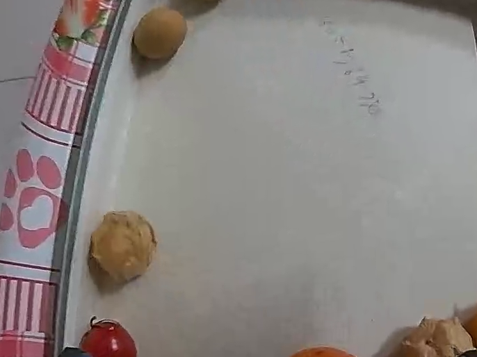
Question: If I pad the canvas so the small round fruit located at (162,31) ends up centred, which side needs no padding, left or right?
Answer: right

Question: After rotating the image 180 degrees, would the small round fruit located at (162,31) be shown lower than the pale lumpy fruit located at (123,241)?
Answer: yes

